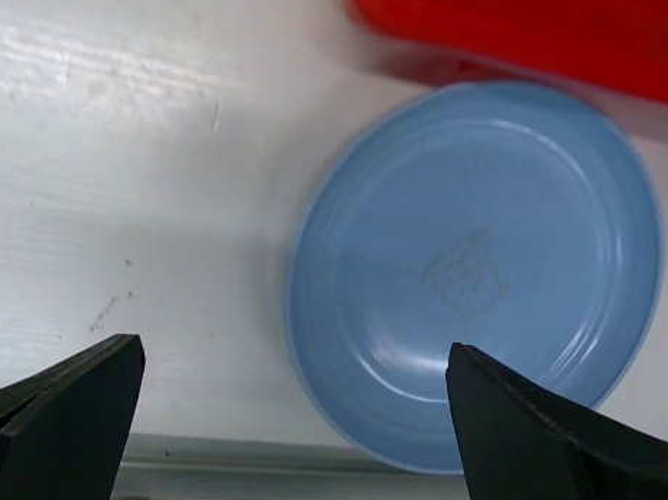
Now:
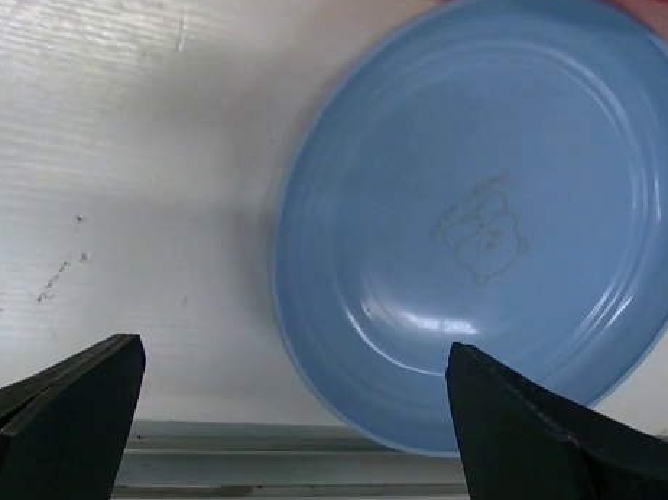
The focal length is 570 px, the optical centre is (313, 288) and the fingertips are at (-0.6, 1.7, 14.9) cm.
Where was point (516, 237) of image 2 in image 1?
[497, 282]
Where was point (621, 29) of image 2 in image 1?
[577, 112]
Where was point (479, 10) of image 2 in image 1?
[462, 96]
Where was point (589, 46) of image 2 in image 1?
[554, 125]
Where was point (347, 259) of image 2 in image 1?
[350, 297]
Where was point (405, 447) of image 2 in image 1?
[405, 465]
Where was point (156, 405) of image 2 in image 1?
[184, 423]
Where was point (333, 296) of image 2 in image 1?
[338, 328]
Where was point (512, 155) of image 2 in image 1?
[492, 212]
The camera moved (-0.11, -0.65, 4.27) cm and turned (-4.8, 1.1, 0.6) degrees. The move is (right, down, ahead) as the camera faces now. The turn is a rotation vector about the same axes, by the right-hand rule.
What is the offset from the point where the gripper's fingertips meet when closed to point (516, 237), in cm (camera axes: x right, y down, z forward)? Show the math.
In image 1: (497, 282)
Lens distortion: small
Without the rotation = (497, 282) rotated by (4.8, -1.1, -0.6) degrees = (485, 232)
Shift in x = 485 − 516 = -31 px
Pixels from centre = 485 − 313 = 172 px
Depth = (focal length × move right − pixels from centre × move ahead) / shift = (570 × (-0.11) − 172 × 4.27) / (-31) = (-62.7 − 734.44) / (-31) = -797.14 / (-31) = 25.7 cm
Right of the camera = (x − centre x) × depth / focal length = (516 − 313) × 25.7 / 570 = 9.2 cm
Down from the camera = (y − centre y) × depth / focal length = (237 − 288) × 25.7 / 570 = -2.3 cm
Offset = (right, down, depth) − fingertips = (9.2, -2.3, 25.7) − (-0.6, 1.7, 14.9) = (9.8, -4.0, 10.8) cm
Between the fingers? no
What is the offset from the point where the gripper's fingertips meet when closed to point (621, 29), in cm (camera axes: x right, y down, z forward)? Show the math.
In image 1: (577, 112)
Lens distortion: small
Without the rotation = (577, 112) rotated by (4.8, -1.1, -0.6) degrees = (569, 57)
Shift in x = 569 − 621 = -52 px
Pixels from centre = 569 − 313 = 256 px
Depth = (focal length × move right − pixels from centre × move ahead) / shift = (570 × (-0.11) − 256 × 4.27) / (-52) = (-62.7 − 1093.12) / (-52) = -1155.82 / (-52) = 22.2 cm
Right of the camera ≈ 12.2 cm
Down from the camera ≈ -10.2 cm
Offset = (right, down, depth) − fingertips = (12.2, -10.2, 22.2) − (-0.6, 1.7, 14.9) = (12.8, -11.9, 7.3) cm
Between the fingers? no
